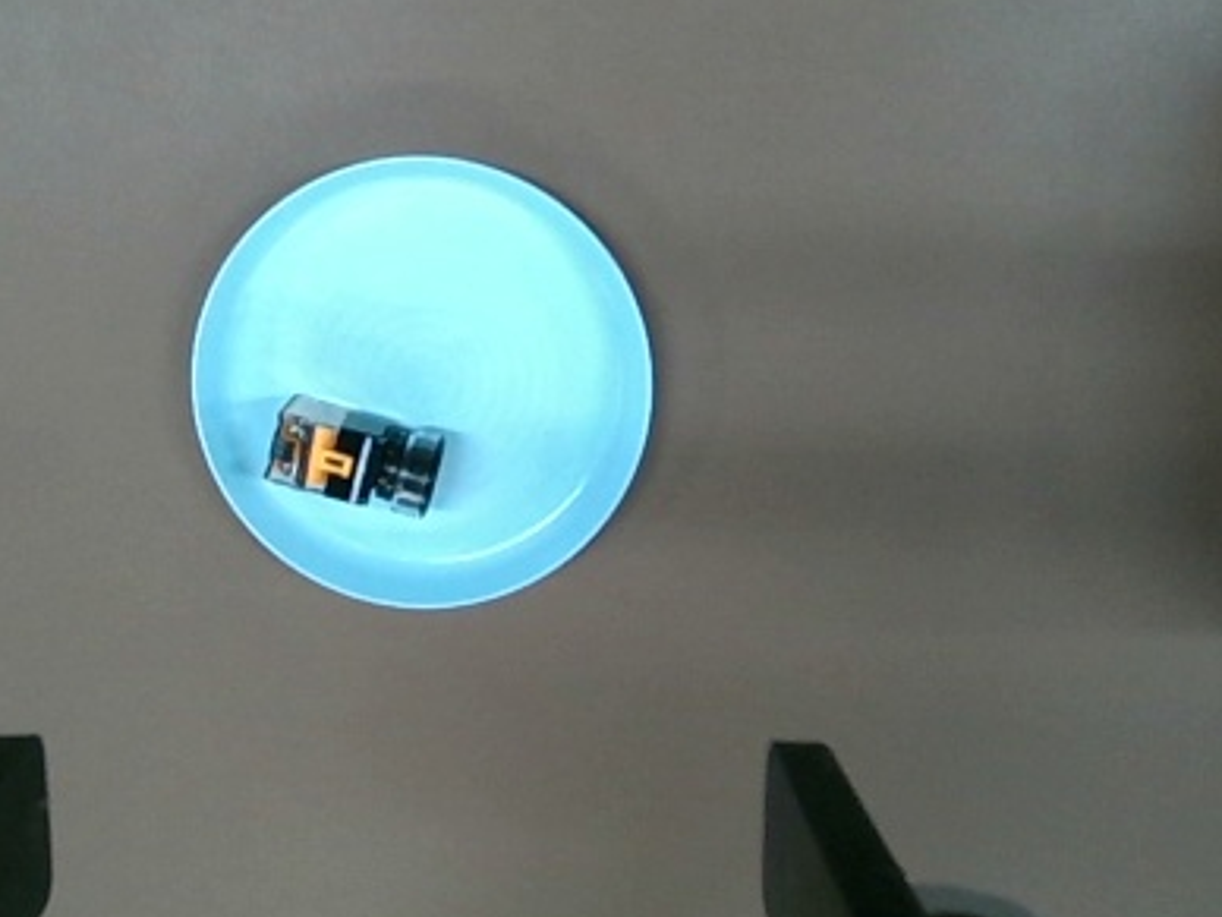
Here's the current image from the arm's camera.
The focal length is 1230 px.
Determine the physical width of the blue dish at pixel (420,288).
18.5 cm, roughly.

